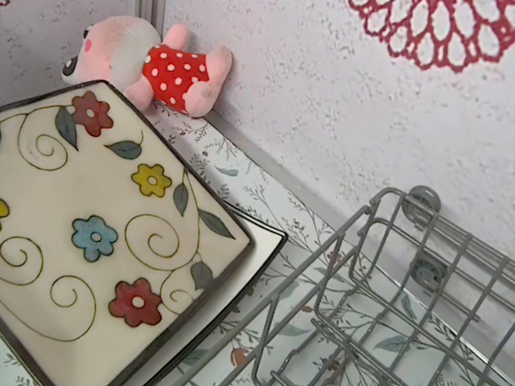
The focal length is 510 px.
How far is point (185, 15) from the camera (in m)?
0.704
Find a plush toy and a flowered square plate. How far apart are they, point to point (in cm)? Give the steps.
Plush toy: at (143, 63), depth ≈ 62.6 cm
Flowered square plate: at (83, 236), depth ≈ 37.4 cm
Difference across the image ≈ 15.5 cm
Depth difference = 62.6 - 37.4 = 25.2 cm
Total distance = √(difference across the image² + depth difference²) = √(15.5² + 25.2²) = 29.6 cm
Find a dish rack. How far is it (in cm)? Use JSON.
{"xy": [405, 325], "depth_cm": 44.6}
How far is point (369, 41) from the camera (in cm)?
49.8
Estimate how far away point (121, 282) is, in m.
0.364
